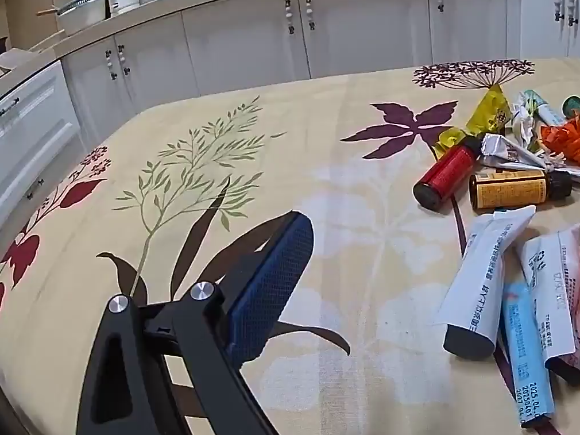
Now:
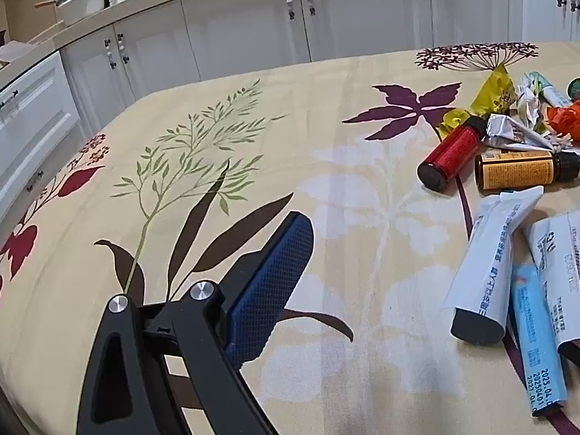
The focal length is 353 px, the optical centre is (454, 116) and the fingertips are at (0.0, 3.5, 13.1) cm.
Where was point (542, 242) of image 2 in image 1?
[533, 260]
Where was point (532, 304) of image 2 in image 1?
[522, 321]
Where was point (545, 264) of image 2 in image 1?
[535, 282]
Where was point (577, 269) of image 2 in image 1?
[565, 287]
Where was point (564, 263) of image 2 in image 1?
[553, 281]
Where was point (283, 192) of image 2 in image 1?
[283, 209]
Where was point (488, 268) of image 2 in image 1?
[479, 286]
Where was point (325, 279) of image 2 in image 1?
[322, 295]
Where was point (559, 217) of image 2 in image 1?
[550, 236]
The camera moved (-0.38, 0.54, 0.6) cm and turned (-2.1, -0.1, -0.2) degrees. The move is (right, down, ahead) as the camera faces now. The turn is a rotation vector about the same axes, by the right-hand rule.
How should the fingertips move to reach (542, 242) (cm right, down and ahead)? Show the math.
In image 1: (533, 260)
Lens distortion: significant, but it mostly cancels in the depth
With the camera's turn undone = (533, 260) rotated by (2.1, 0.1, 0.2) degrees = (532, 245)
Parallax in x = 532 - 542 = -10 px
Pixels from centre = 532 - 454 = 78 px
Depth = (focal length × move right - pixels from centre × move ahead) / parallax = (353 × (-0.38) - 78 × 0.6) / (-10) = (-134.14 - 46.8) / (-10) = -180.94 / (-10) = 18.1 cm
Right of the camera ≈ 4.8 cm
Down from the camera ≈ 6.9 cm
Offset = (right, down, depth) - fingertips = (4.8, 6.9, 18.1) - (0.0, 3.5, 13.1) = (4.8, 3.4, 5.0) cm
Is that point where the fingertips would close? no
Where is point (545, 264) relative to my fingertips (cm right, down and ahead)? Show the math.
In image 1: (535, 282)
Lens distortion: significant, but it mostly cancels in the depth
With the camera's turn undone = (535, 282) rotated by (2.1, 0.1, 0.2) degrees = (534, 267)
Parallax in x = 534 - 545 = -11 px
Pixels from centre = 534 - 454 = 80 px
Depth = (focal length × move right - pixels from centre × move ahead) / parallax = (353 × (-0.38) - 80 × 0.6) / (-11) = (-134.14 - 48) / (-11) = -182.14 / (-11) = 16.6 cm
Right of the camera ≈ 4.7 cm
Down from the camera ≈ 7.5 cm
Offset = (right, down, depth) - fingertips = (4.7, 7.5, 16.6) - (0.0, 3.5, 13.1) = (4.7, 4.0, 3.5) cm
Is that point where the fingertips would close? no
